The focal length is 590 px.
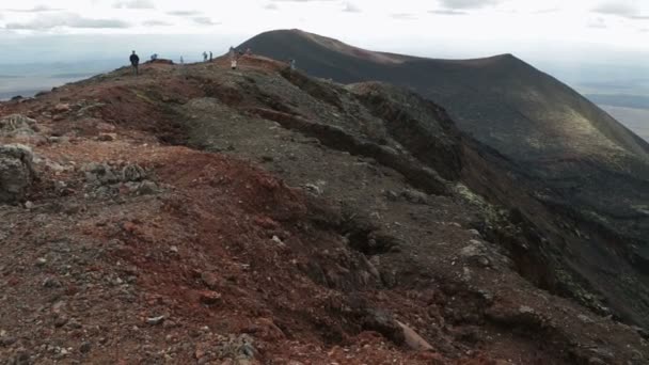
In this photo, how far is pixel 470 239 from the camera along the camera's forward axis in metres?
17.3

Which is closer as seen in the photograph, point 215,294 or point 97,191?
point 215,294

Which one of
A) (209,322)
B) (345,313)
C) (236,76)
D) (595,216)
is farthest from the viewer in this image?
(595,216)

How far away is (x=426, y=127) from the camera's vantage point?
4181cm

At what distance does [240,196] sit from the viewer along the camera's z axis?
46.6 feet

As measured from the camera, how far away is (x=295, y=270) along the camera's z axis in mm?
12062

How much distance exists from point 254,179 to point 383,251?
4.20 m

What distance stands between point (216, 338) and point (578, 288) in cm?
2258

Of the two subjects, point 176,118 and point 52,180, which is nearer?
point 52,180

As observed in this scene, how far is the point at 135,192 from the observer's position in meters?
13.2

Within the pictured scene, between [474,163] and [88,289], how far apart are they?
142 feet

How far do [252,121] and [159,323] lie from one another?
54.5 ft

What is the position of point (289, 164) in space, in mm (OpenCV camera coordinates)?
(-1190, -604, 20156)

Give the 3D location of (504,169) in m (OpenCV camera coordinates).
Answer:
(20.92, -1.55, 68.31)

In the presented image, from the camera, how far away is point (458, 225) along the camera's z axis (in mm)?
18703

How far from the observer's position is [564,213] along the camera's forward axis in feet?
183

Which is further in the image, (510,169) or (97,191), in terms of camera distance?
(510,169)

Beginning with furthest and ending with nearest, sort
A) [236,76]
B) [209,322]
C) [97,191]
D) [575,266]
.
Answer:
[575,266] > [236,76] > [97,191] > [209,322]

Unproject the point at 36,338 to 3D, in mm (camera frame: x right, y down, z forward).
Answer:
(-3860, 2098, 7883)

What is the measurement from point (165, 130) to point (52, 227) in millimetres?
11205

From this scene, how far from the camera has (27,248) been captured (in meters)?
10.2

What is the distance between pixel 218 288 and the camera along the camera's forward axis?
9.95 m

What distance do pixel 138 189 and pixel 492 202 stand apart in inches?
1130
